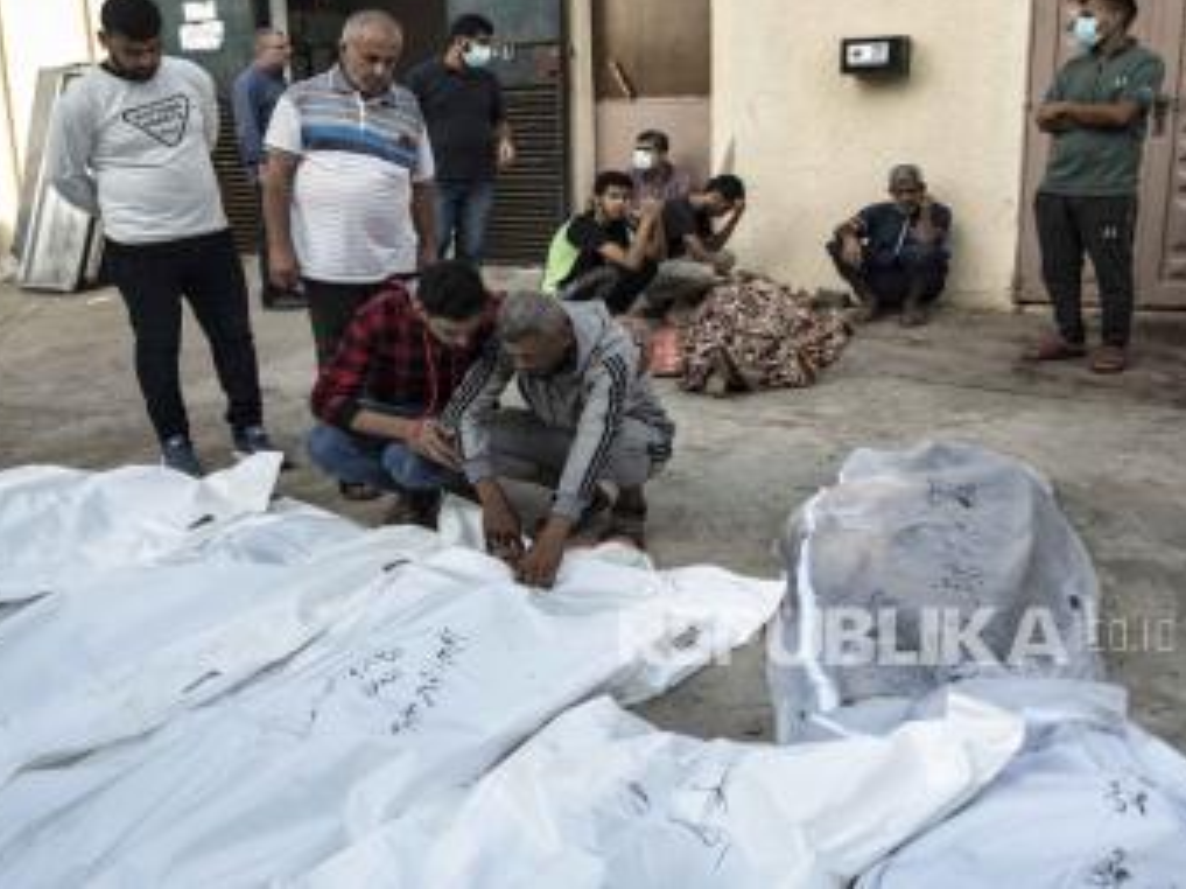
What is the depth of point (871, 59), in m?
5.688
